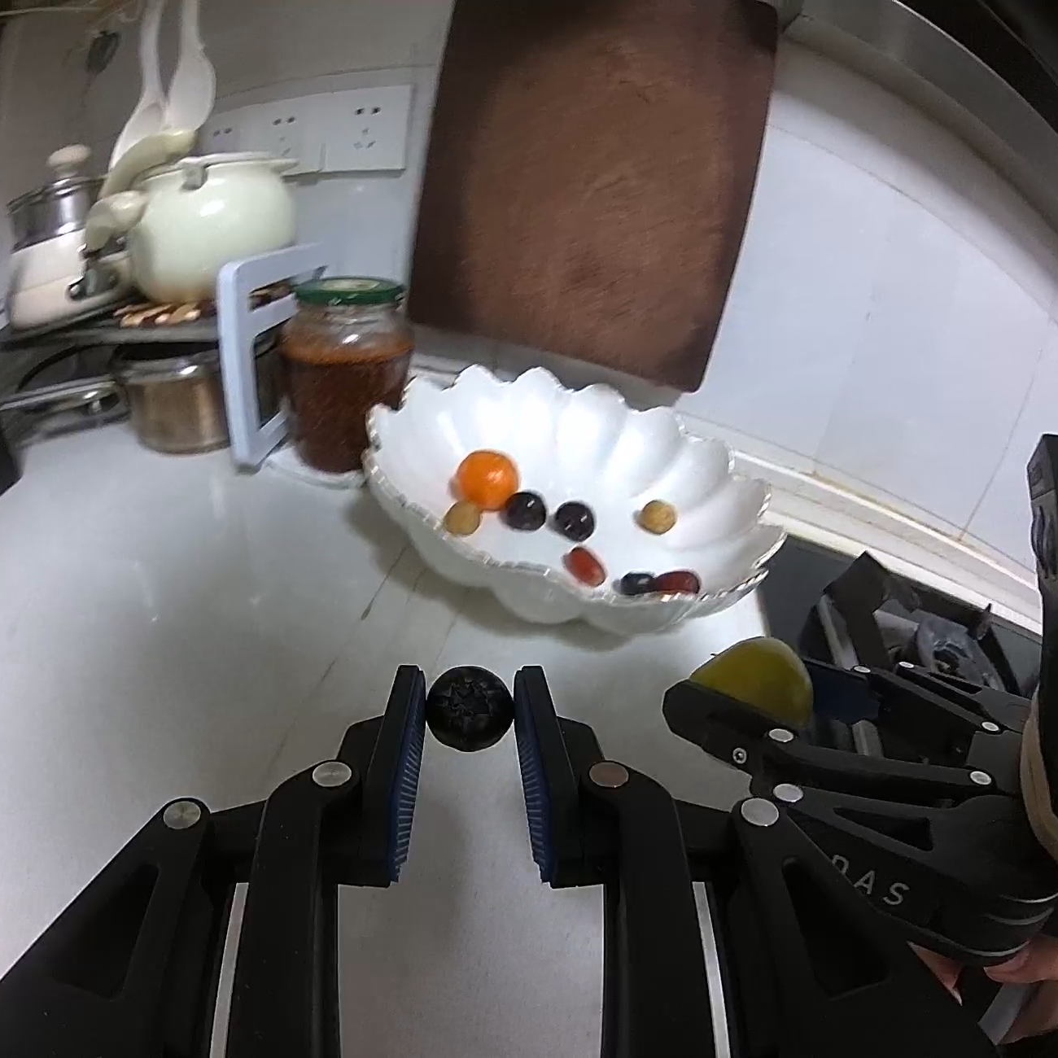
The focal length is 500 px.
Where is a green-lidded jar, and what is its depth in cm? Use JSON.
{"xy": [345, 347], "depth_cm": 31.7}
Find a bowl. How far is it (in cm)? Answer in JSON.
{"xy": [585, 446], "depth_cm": 42.7}
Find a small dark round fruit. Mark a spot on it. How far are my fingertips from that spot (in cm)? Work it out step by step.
Where the fingertips would meet: at (467, 683), depth: about 13.1 cm
Small dark round fruit: at (467, 706), depth: about 11.9 cm
Ahead = object depth - fingertip depth = 11.9 - 13.1 = -1.2 cm
Right of the fingertips: about 0.0 cm
Down from the fingertips: about 0.3 cm
Total distance = sqrt(ahead^2 + right^2 + down^2) = sqrt((-1.2)^2 + 0.0^2 + 0.3^2) = 1.2 cm
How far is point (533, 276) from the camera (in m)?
0.365
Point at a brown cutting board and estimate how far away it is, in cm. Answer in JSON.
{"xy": [598, 133], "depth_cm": 27.6}
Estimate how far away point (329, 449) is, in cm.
36.8
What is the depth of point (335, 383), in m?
0.330
